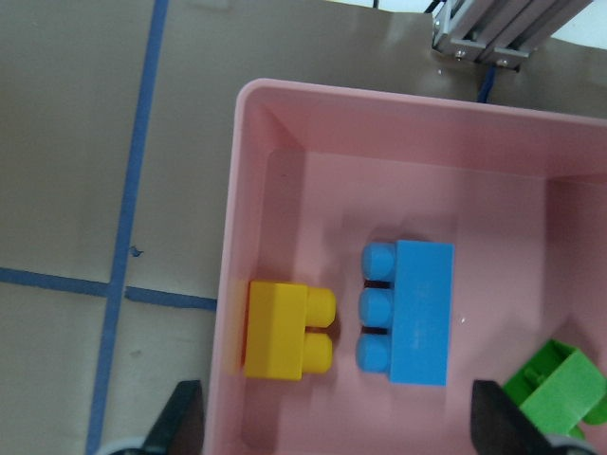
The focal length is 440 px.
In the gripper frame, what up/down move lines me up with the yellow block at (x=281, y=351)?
down by 0.036 m
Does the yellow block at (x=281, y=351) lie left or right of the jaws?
left
